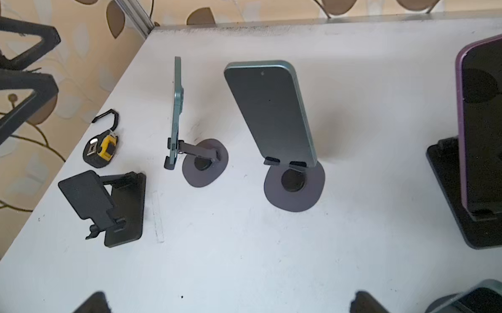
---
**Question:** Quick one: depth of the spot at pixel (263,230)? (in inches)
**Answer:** 15.3 in

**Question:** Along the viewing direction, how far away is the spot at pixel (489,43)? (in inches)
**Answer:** 8.5 in

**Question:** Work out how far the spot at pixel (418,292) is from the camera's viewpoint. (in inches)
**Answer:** 12.1 in

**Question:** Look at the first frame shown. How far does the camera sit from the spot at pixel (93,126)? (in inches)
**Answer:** 25.0 in

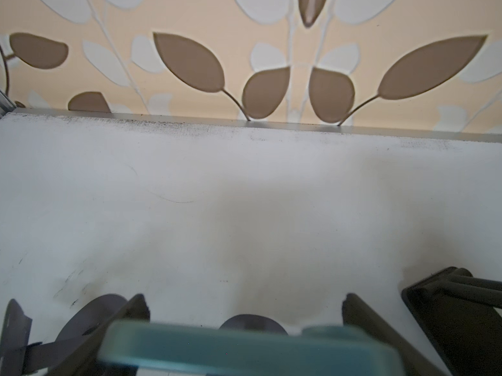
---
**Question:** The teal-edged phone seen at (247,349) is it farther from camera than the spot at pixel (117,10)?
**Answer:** no

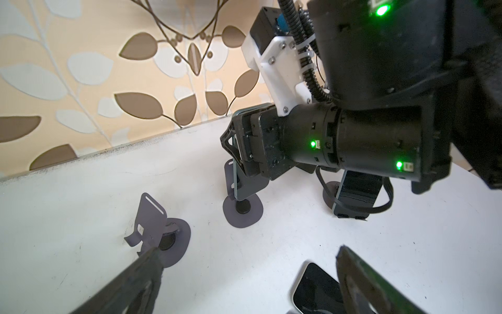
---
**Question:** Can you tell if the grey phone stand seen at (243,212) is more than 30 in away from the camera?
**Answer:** no

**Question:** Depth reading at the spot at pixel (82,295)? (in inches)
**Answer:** 10.5 in

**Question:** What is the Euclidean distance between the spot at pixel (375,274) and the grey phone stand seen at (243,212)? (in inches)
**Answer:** 12.0 in

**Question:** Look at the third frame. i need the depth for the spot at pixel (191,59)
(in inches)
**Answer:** 18.9 in

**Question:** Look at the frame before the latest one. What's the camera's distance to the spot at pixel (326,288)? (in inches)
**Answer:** 9.3 in

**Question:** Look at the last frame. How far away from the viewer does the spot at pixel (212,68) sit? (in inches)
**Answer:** 20.4 in

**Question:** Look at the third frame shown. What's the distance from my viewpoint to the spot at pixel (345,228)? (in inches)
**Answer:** 14.0 in

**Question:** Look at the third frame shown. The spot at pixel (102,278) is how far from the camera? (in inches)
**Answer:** 11.1 in

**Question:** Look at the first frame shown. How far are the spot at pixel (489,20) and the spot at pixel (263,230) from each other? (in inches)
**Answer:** 16.6 in

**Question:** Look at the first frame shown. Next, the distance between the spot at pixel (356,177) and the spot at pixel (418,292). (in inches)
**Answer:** 5.2 in

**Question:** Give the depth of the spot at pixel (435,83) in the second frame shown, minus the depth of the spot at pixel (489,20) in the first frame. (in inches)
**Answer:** -4.3 in

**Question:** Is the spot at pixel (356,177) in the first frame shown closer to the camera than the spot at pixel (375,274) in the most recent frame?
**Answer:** no

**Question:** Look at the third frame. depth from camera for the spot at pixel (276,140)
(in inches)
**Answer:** 6.9 in

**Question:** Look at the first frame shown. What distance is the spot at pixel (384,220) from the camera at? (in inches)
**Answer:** 13.7 in

